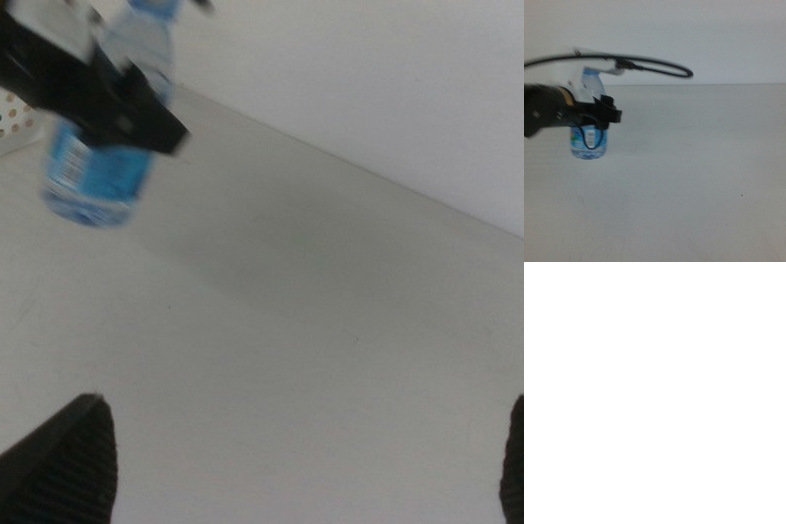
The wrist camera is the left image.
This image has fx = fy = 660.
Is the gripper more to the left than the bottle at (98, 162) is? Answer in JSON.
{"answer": false}
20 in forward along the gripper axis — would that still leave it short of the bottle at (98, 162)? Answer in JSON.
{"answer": false}
